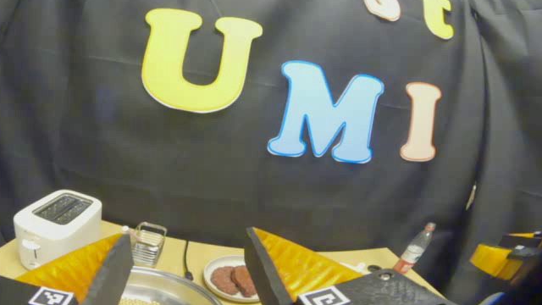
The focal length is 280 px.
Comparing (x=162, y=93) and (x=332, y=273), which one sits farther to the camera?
(x=162, y=93)

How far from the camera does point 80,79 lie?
645 mm

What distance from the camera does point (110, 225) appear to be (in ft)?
2.36

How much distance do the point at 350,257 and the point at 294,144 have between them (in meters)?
0.53

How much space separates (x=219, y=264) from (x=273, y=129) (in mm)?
465

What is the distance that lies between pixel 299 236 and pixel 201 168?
0.44 metres

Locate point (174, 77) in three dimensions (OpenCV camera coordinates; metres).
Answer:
(-0.272, -0.241, 0.706)

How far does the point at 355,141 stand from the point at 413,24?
55.7 cm

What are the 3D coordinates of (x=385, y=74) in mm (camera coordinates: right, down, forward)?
(410, -270, 842)

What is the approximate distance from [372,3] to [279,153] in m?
0.67

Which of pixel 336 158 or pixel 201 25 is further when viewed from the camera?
pixel 336 158

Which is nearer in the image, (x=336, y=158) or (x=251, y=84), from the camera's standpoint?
(x=251, y=84)

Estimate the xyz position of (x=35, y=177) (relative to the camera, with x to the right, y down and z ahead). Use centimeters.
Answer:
(-73.5, 13.6, 63.5)

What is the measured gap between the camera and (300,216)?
88.6cm

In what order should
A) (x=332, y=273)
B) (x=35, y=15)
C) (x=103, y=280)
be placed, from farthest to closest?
(x=35, y=15), (x=332, y=273), (x=103, y=280)

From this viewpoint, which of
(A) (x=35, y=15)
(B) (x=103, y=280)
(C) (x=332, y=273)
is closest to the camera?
(B) (x=103, y=280)

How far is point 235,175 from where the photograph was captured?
0.81 metres

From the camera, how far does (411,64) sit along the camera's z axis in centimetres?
85.8

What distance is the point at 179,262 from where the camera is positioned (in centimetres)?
67.4

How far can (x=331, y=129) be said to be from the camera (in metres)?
0.84

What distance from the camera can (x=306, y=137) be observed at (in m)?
0.83

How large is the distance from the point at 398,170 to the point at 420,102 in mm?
283

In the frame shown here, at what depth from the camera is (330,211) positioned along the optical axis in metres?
0.91
